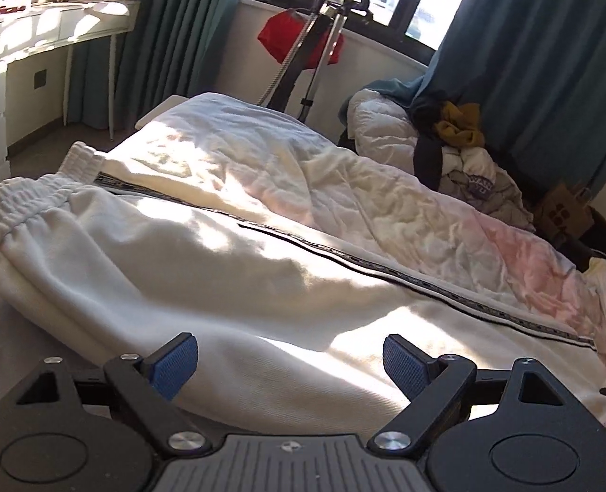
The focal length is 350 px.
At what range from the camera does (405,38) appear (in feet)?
5.097

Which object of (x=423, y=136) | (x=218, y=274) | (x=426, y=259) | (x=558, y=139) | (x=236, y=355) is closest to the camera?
(x=236, y=355)

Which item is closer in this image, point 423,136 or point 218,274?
point 218,274

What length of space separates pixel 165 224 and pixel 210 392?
149 mm

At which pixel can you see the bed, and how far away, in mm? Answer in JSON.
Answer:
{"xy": [453, 214], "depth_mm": 704}

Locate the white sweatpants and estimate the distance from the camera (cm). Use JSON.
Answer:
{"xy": [203, 256], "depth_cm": 30.6}

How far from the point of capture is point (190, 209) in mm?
341

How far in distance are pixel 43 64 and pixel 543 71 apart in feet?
8.330

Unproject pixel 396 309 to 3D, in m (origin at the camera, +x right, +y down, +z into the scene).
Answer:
(0.113, 0.076, 0.409)

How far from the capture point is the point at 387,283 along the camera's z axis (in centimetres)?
42.3

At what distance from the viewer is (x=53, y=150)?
1.450 metres

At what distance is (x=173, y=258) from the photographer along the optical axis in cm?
28.7

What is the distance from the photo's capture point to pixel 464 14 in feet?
3.921

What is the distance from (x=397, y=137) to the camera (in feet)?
4.105

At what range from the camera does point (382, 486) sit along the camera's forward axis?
1.90 inches

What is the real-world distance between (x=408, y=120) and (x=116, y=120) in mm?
1519

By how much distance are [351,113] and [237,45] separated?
0.732 m

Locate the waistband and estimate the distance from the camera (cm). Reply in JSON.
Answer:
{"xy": [19, 205], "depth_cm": 21.5}

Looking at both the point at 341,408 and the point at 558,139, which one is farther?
the point at 558,139

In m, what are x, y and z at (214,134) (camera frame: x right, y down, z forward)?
(-0.150, -0.191, 0.568)
